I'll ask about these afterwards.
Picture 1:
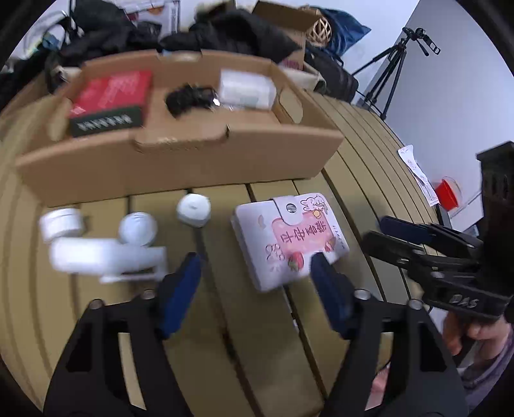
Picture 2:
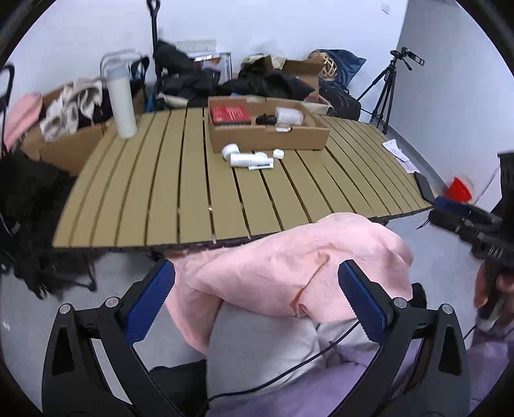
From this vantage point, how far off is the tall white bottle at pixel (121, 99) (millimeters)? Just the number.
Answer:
379
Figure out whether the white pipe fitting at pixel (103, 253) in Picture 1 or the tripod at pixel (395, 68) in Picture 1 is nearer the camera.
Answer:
white pipe fitting
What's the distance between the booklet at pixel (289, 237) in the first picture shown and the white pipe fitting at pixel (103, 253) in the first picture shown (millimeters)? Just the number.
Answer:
146
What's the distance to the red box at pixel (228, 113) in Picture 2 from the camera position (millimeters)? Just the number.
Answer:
527
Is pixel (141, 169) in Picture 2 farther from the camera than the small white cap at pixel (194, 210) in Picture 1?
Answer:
yes
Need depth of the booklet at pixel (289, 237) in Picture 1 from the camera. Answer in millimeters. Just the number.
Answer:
163
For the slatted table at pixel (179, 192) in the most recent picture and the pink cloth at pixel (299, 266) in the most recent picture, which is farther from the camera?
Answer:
slatted table
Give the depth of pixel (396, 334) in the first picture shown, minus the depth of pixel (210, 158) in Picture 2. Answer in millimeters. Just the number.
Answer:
-390
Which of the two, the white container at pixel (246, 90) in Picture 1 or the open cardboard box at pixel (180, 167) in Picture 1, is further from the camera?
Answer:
white container
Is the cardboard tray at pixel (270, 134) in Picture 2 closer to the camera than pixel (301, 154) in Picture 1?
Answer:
no
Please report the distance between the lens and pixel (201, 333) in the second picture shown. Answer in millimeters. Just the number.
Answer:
264
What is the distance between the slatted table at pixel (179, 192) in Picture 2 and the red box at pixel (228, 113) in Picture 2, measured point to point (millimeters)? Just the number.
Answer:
295
